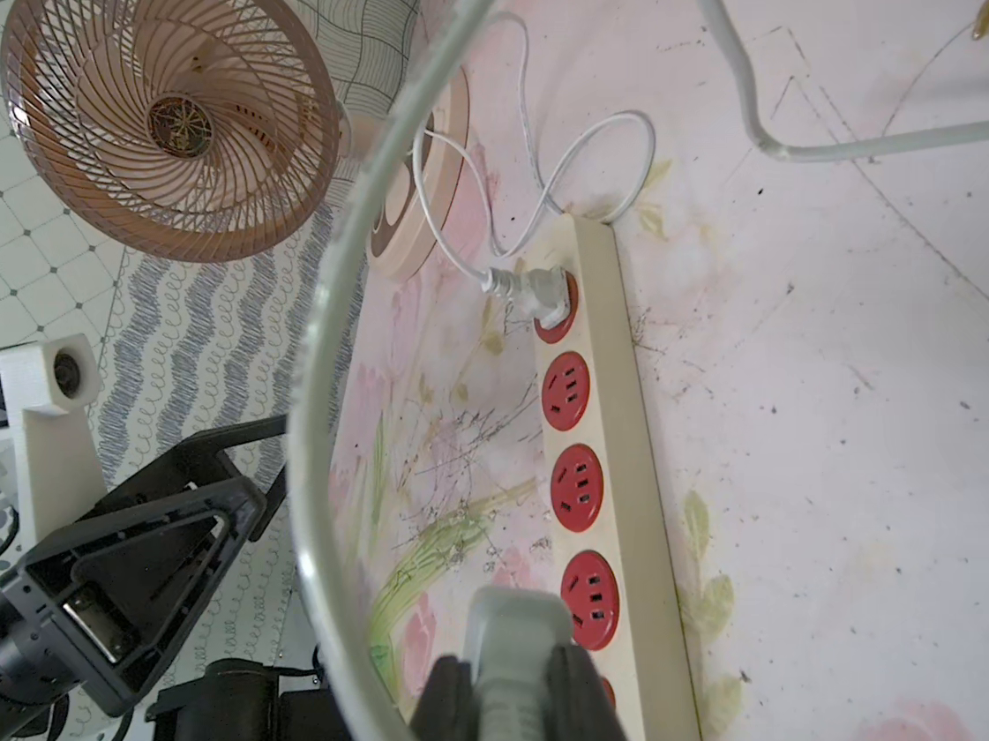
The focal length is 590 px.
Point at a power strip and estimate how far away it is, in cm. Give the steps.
Position in the image: (603, 487)
Edges: (555, 517), (658, 499)
Size in the image = √((658 - 555)² + (517 - 499)²) = 105 px
True size ≈ 4.8 cm
Distance from the camera = focal length × true size / size in the image = 590 × 4.8 / 105 = 27.0 cm
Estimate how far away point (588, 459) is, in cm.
27.1
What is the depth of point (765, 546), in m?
0.222
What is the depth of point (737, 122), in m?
0.271
